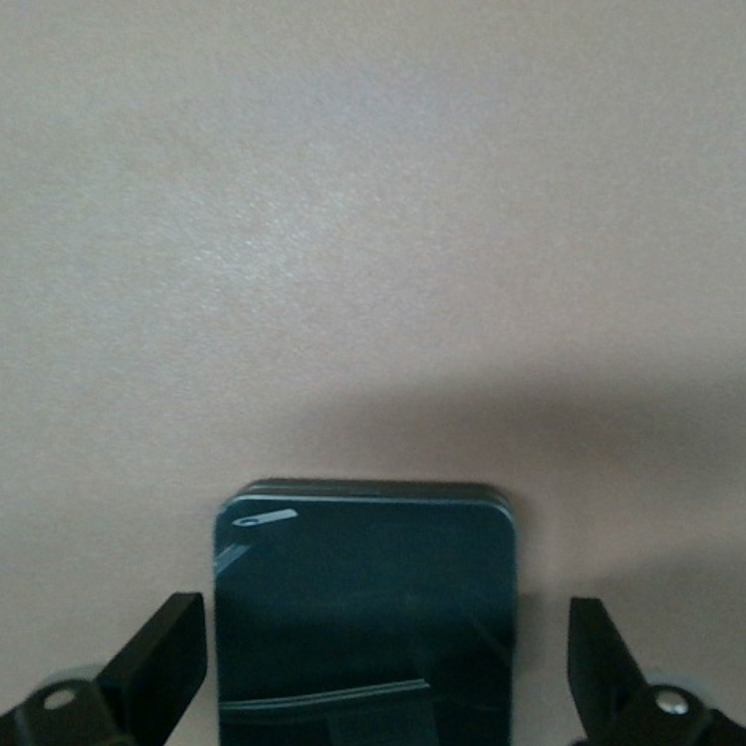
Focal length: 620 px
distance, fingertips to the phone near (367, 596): 0.7 inches
